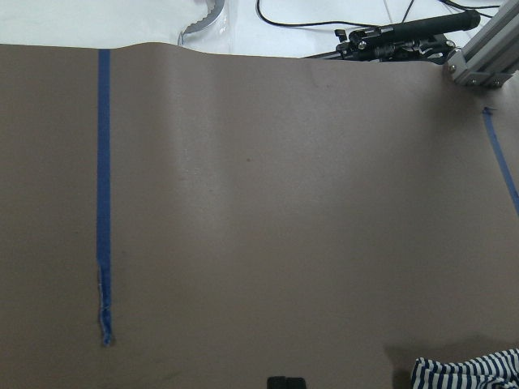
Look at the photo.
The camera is 299 mm above the table.
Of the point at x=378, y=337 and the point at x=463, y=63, the point at x=463, y=63 is higher.
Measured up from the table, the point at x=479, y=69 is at 30 mm.
